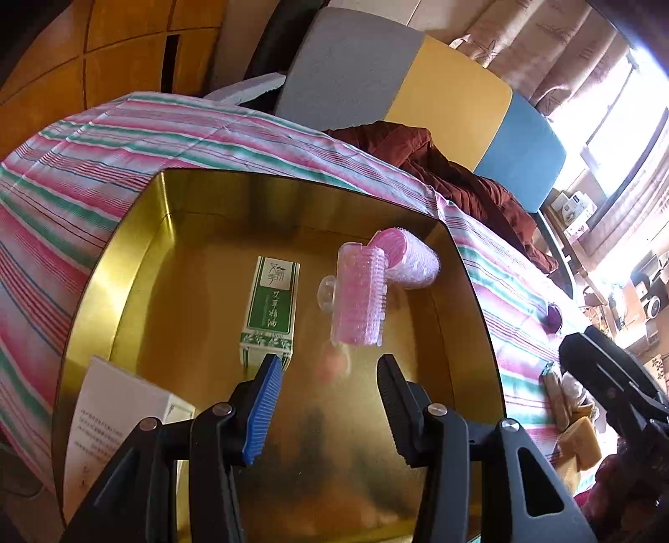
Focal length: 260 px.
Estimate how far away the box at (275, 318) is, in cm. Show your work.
Actual size ≈ 3.0 cm
Edge pixels: (244, 316), (294, 320)
Apparent size = √((294 - 244)² + (320 - 316)²) = 50 px
Depth = focal length × actual size / apparent size = 260 × 3.0 / 50 = 15.6 cm
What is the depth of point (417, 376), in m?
0.197
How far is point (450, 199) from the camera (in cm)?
45.6
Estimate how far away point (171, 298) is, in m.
0.168
